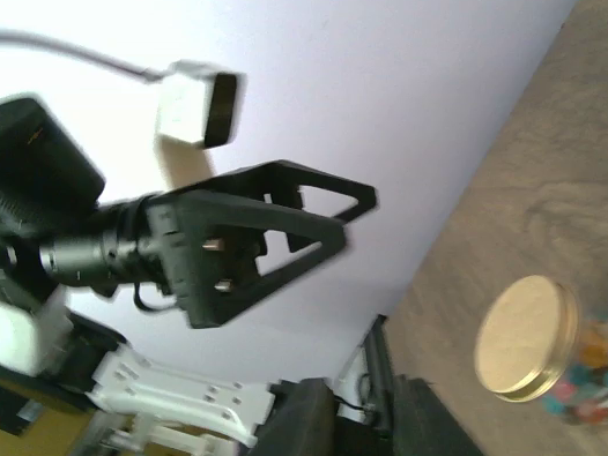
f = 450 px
Input: If the gripper were to line up with the jar, would it shift left or right?
Output: That's right.
Input: If the gripper were to line up with the lid at 527,336, would it shift left or right?
Output: That's right.
